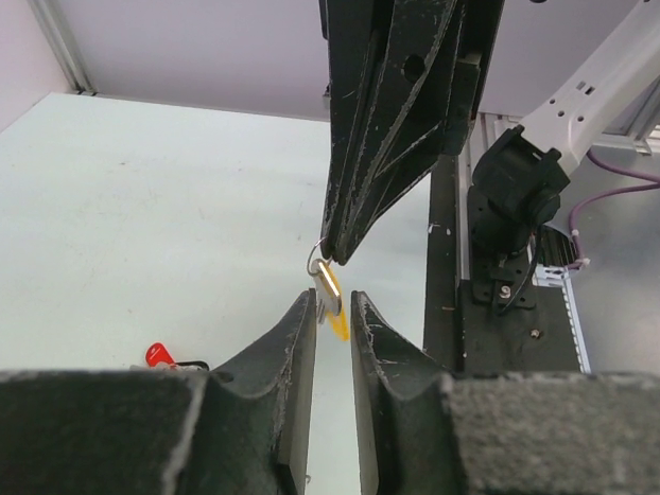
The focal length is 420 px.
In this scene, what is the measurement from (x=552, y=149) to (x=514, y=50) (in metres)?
0.352

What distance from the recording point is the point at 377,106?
15.5 centimetres

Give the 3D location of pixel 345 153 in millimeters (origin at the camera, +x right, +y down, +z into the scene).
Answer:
(6, -37, 163)

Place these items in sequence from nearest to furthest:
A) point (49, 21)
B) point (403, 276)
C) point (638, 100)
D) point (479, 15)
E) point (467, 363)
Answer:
1. point (479, 15)
2. point (467, 363)
3. point (403, 276)
4. point (638, 100)
5. point (49, 21)

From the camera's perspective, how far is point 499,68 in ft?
2.228

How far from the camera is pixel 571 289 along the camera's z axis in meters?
0.482

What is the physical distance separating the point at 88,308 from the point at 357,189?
1.361ft

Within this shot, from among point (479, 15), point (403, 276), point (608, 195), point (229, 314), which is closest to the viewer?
point (479, 15)

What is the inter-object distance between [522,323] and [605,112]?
0.226m

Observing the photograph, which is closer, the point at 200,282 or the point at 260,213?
the point at 200,282

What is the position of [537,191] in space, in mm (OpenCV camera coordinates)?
(207, -56, 409)

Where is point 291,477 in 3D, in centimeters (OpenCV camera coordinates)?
(-0.7, 4.2, 7.4)

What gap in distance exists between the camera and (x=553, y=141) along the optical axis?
0.398 meters

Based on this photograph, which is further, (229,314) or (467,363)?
(229,314)

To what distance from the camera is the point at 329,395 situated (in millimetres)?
397

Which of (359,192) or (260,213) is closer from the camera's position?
(359,192)

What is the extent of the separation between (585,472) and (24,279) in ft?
1.938

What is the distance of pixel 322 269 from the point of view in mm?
179

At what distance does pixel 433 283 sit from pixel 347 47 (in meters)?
0.384

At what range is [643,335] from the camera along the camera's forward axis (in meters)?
0.445

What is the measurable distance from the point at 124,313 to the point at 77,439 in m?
0.476

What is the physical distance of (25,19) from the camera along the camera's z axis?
2.327ft

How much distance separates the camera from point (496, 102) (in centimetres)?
72.1
